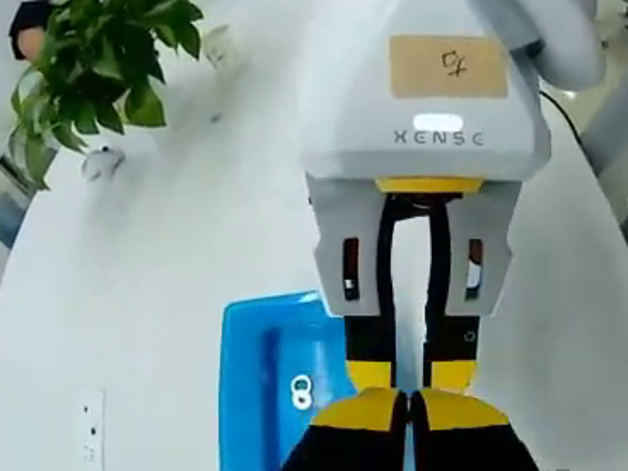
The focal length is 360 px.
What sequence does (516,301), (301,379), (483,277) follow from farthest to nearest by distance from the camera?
(301,379)
(516,301)
(483,277)

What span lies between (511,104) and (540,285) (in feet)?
0.792

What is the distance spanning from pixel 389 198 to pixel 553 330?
0.195m

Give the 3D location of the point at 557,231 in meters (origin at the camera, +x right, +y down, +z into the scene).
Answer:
(0.210, -0.003, 0.263)

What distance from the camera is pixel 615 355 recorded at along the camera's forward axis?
19.1cm

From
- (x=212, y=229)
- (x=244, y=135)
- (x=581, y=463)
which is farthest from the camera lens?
(x=244, y=135)

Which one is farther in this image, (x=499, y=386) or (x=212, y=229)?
(x=212, y=229)

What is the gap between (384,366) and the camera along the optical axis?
151 millimetres

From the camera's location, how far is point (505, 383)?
0.222 m

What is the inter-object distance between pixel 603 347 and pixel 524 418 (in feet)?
0.278

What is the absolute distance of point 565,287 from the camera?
0.775ft

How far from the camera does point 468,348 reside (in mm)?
142

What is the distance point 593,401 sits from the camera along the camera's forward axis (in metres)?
0.184

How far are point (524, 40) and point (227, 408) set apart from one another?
0.276 metres

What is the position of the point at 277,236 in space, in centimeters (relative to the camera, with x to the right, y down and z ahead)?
(-3.9, 0.1, 37.6)

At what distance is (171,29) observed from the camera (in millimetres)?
417

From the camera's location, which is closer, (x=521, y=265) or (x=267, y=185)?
(x=521, y=265)

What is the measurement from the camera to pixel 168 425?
0.307 metres

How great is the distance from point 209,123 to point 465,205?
0.518m

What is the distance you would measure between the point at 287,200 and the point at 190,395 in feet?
0.753

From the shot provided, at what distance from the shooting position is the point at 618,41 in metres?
1.267

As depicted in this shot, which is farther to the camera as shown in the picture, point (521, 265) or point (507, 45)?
point (521, 265)

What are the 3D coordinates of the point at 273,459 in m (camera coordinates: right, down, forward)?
(-0.044, 0.180, 0.254)
